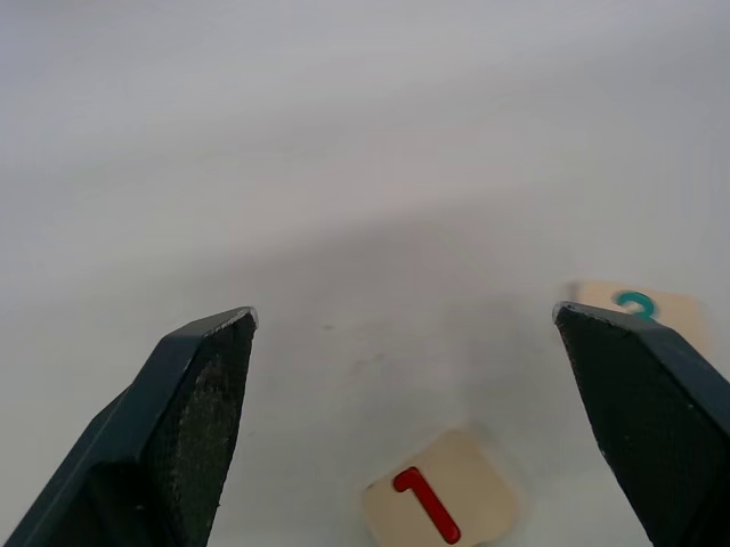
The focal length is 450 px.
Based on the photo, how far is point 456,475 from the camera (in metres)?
0.122

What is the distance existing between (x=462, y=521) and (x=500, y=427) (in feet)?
0.087

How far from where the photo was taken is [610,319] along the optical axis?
0.271 ft

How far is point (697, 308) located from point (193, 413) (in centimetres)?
15.3

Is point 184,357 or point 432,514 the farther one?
point 432,514

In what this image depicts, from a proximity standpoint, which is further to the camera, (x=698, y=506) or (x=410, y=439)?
(x=410, y=439)

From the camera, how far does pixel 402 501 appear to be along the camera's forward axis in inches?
4.72

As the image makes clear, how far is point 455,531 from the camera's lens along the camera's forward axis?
11.4cm

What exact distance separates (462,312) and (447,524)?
0.062m

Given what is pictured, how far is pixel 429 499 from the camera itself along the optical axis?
12.0cm

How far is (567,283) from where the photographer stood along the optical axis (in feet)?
0.492

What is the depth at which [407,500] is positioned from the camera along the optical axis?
120 millimetres

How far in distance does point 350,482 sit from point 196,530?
2.50 inches

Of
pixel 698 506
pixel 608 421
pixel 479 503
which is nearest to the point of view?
pixel 698 506

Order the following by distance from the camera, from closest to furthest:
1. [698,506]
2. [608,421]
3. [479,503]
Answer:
[698,506], [608,421], [479,503]

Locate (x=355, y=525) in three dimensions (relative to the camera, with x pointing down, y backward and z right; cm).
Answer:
(6.6, -11.6, -0.3)

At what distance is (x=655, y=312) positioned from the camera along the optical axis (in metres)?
0.142

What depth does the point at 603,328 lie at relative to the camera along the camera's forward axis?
83mm

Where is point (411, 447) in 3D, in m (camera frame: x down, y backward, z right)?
(0.050, -0.128, 0.013)

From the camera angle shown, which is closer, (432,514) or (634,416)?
(634,416)

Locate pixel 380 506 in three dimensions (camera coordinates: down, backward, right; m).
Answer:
(0.062, -0.119, 0.004)

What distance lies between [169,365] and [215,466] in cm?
2.0
